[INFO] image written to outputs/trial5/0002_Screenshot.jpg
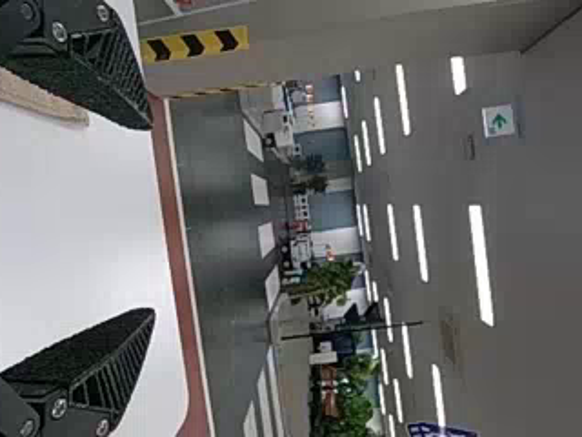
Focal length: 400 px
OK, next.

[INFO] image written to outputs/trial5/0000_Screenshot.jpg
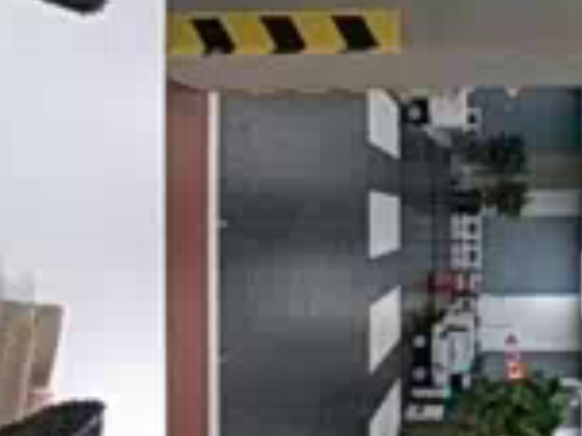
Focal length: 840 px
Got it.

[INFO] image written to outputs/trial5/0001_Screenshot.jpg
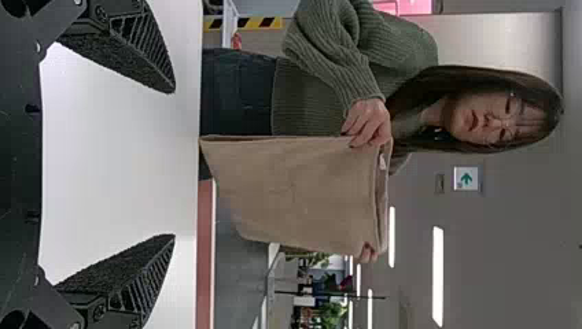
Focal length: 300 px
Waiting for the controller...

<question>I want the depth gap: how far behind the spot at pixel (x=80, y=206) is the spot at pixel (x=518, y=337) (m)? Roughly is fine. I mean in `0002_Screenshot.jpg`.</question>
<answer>3.0 m</answer>
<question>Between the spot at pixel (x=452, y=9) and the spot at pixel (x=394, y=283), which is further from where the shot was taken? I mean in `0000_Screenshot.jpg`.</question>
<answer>the spot at pixel (x=394, y=283)</answer>
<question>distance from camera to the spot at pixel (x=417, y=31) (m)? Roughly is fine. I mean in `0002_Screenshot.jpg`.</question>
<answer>2.3 m</answer>
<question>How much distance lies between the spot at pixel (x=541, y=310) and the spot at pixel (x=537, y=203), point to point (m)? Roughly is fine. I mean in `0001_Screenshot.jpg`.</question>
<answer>0.8 m</answer>
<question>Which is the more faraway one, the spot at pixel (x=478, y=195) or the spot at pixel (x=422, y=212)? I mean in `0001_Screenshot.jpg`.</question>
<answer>the spot at pixel (x=422, y=212)</answer>
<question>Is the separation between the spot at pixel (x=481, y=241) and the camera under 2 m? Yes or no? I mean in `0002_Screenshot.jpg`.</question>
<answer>no</answer>
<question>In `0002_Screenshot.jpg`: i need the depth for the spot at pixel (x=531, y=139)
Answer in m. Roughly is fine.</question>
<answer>2.8 m</answer>
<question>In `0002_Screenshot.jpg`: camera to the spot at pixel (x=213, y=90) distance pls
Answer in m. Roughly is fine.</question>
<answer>2.9 m</answer>
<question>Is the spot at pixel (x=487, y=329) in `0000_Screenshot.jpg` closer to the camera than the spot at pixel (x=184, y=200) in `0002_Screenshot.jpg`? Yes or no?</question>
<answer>no</answer>
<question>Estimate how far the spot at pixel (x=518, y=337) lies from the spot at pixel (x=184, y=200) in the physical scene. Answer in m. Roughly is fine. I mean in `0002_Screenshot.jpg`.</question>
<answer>3.2 m</answer>
